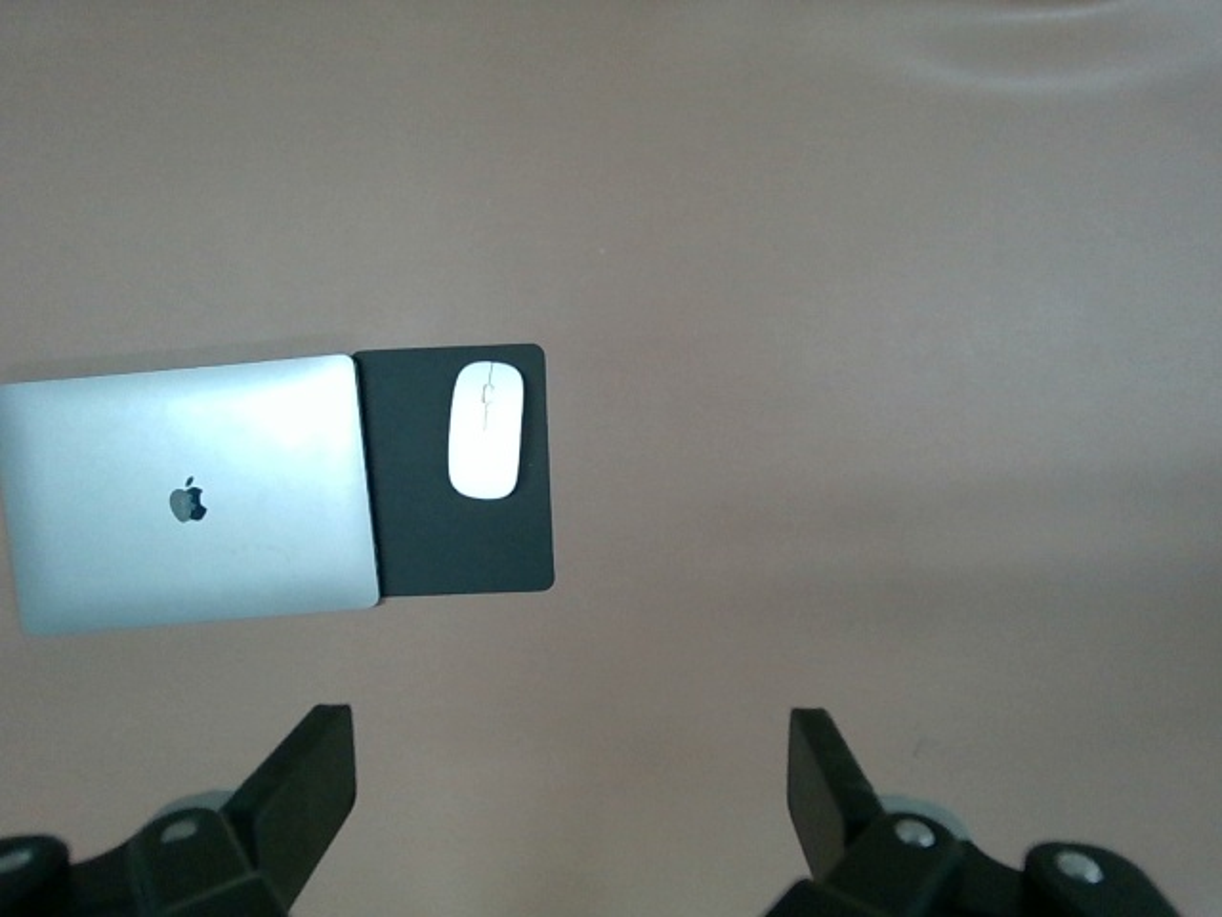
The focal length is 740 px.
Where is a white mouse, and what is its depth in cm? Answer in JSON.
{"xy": [485, 430], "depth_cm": 61.2}
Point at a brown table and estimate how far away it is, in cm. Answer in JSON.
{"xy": [917, 287], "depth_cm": 62.2}
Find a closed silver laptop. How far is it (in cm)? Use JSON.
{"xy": [188, 493], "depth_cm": 61.2}
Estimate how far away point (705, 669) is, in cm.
63.7
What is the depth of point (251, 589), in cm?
61.9
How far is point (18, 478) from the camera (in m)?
0.608
